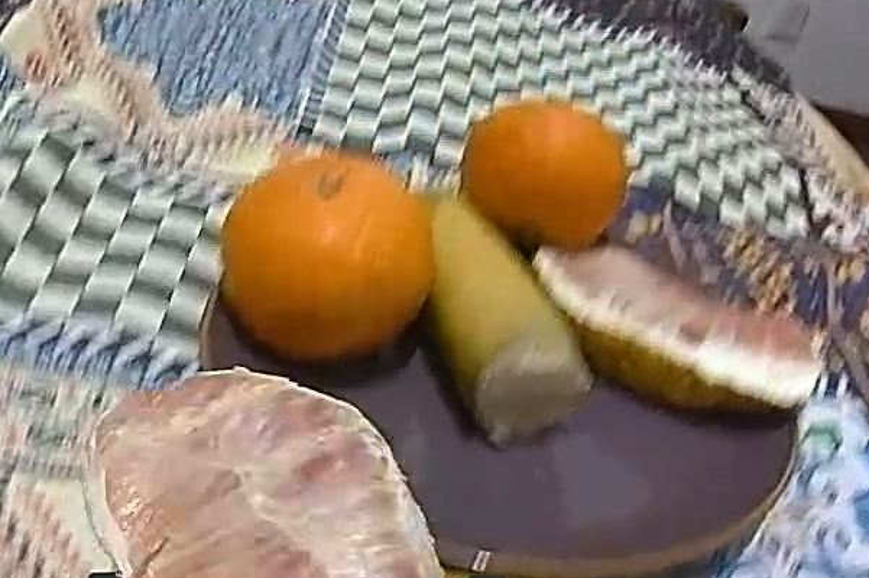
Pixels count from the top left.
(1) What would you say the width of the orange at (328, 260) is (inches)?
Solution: 2.5 in
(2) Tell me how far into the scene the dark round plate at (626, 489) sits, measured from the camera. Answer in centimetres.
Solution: 24.8 cm
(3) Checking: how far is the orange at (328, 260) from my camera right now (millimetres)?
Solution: 254 mm
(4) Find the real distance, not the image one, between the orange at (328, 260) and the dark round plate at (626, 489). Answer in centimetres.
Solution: 11.0 cm
